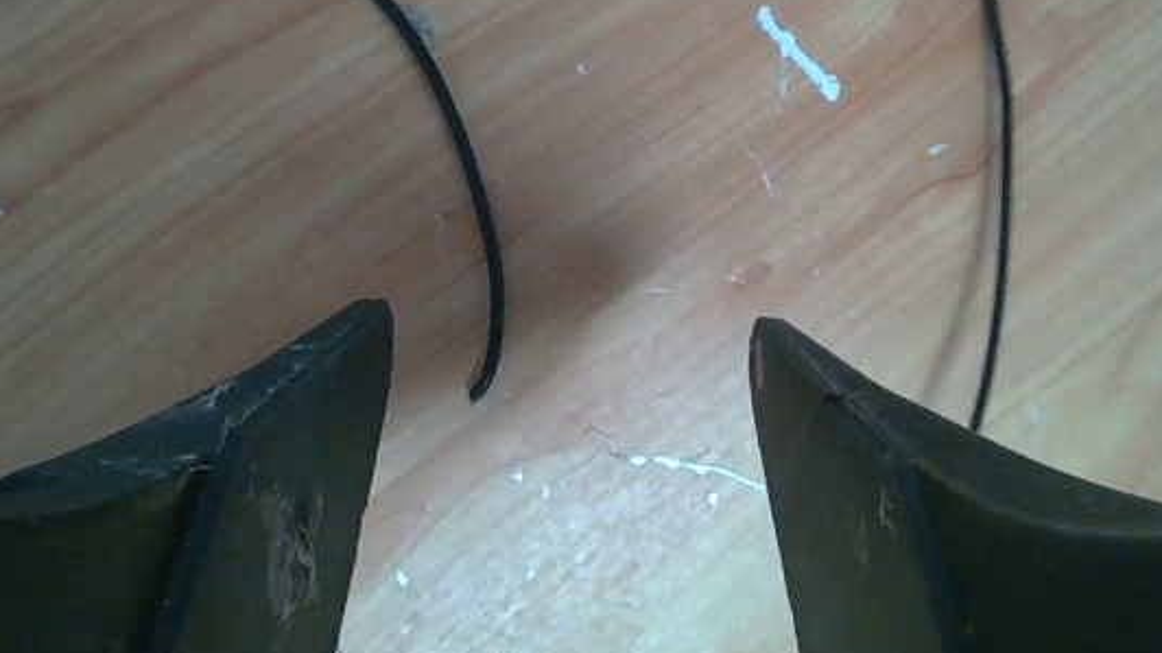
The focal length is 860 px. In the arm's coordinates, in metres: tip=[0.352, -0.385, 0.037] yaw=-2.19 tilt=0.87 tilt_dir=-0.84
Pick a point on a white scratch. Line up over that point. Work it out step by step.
White scratch: pixel (791, 51)
Spot straight below the gripper: (541, 312)
Error right in the picture ≈ 0.052 m
Error up in the picture ≈ 0.054 m
Picture right, in the arm's axes = (cos(yaw), sin(yaw)) = (cos(-2.19), sin(-2.19)) = (-0.580, -0.814)
Picture up, in the arm's axes = (-sin(yaw), cos(yaw)) = (0.814, -0.580)
Move = error right × picture right + error up × picture up = 0.052 × (-0.580, -0.814) + 0.054 × (0.814, -0.580) = (0.014, -0.074) m
Target = tip + move = (0.352, -0.385) + (0.014, -0.074) = (0.366, -0.459) m
Distance to move = √(0.014² + (-0.074)²) = 0.075 m
Already lined up (within 0.02 m)? 0.075 ≥ 0.02, so no
